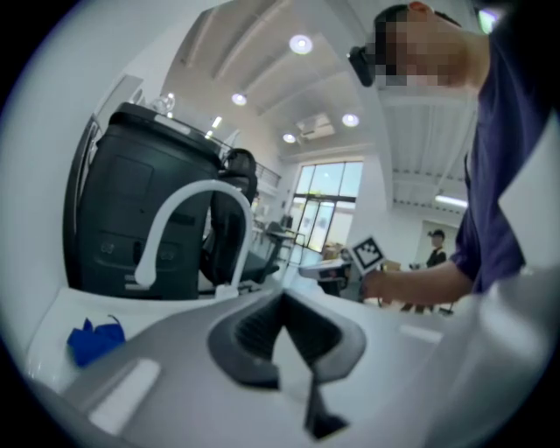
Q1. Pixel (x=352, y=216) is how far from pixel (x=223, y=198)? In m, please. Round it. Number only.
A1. 4.5

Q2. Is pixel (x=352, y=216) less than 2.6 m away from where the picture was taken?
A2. No.

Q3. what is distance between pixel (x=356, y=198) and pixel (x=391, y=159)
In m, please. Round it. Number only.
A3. 2.8

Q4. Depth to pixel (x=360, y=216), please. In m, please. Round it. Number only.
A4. 4.1

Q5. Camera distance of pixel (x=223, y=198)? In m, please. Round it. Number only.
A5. 0.8

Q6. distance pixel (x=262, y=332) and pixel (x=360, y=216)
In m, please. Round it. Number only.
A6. 4.9

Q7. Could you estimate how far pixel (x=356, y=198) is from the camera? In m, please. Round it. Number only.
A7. 4.3

